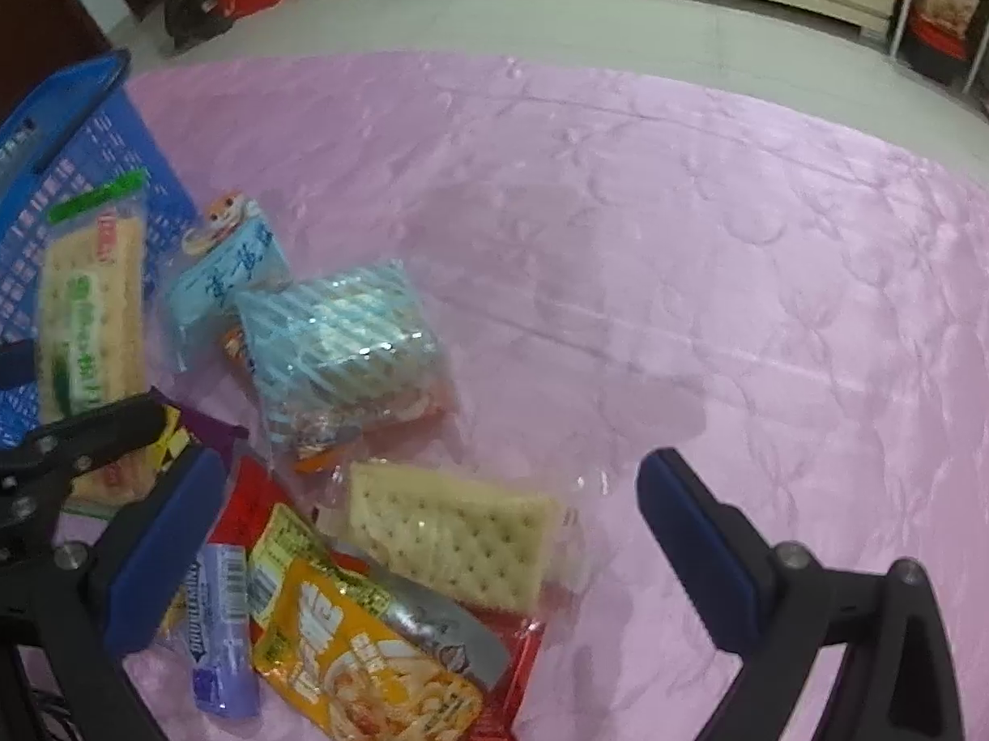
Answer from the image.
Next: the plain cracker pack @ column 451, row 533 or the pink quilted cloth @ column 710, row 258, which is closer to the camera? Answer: The plain cracker pack
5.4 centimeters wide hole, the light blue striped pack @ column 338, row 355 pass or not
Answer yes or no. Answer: No
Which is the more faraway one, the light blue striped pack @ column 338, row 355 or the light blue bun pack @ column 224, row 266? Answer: The light blue bun pack
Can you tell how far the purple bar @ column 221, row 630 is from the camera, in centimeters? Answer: 16.5 centimeters
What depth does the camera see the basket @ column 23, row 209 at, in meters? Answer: 0.181 meters
